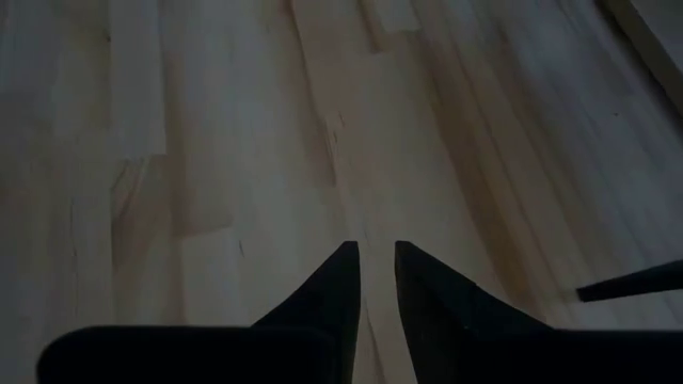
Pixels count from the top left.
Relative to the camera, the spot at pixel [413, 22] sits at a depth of 389 millimetres.
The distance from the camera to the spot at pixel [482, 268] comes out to 293 millimetres.
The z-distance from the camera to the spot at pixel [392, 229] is 297 millimetres.
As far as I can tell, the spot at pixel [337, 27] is 375 millimetres from the camera.
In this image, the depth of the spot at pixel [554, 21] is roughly 412 millimetres.
